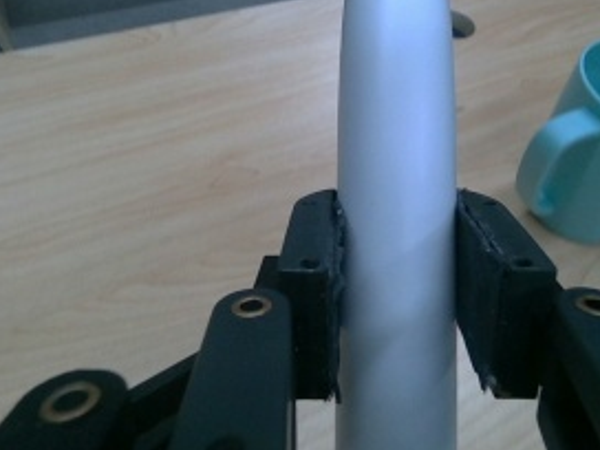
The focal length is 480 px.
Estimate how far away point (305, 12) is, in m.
0.440
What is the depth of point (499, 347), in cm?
7.7
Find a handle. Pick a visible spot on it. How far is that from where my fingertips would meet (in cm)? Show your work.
Where the fingertips would meet: pixel (385, 235), depth: about 11.4 cm
Handle: pixel (572, 131), depth: about 23.4 cm
Ahead = object depth - fingertip depth = 23.4 - 11.4 = 12.0 cm
Right of the fingertips: about 10.2 cm
Down from the fingertips: about -4.3 cm
Distance = sqrt(ahead^2 + right^2 + down^2) = sqrt(12.0^2 + 10.2^2 + (-4.3)^2) = 16.3 cm
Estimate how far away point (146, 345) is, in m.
0.240
